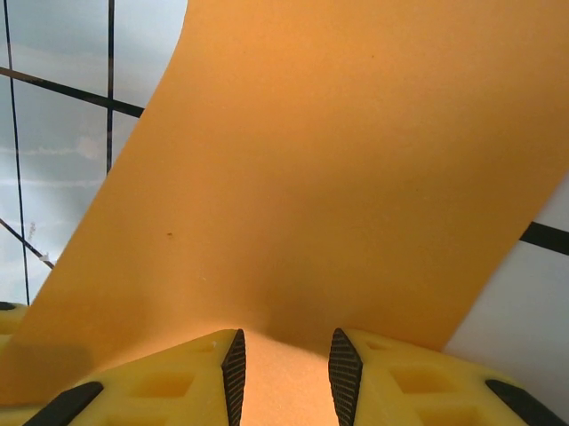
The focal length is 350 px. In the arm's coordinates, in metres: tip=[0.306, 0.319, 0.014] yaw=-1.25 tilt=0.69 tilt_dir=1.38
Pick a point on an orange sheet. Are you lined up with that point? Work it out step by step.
Orange sheet: at (334, 163)
Spot straight below the gripper: (300, 339)
Gap right in the picture: about 0.010 m
Gap up in the picture: about 0.048 m
Picture right, in the arm's axes = (cos(yaw), sin(yaw)) = (cos(-1.25), sin(-1.25)) = (0.315, -0.949)
Picture up, in the arm's axes = (-sin(yaw), cos(yaw)) = (0.949, 0.315)
Move = gap right * picture right + gap up * picture up = 0.010 * (0.315, -0.949) + 0.048 * (0.949, 0.315) = (0.049, 0.006) m
New position = tip + move = (0.306, 0.319) + (0.049, 0.006) = (0.355, 0.325) m
Length of the move = sqrt(0.049^2 + 0.006^2) = 0.049 m
Lined up (within 0.02 m)? 0.049 >= 0.02, so no
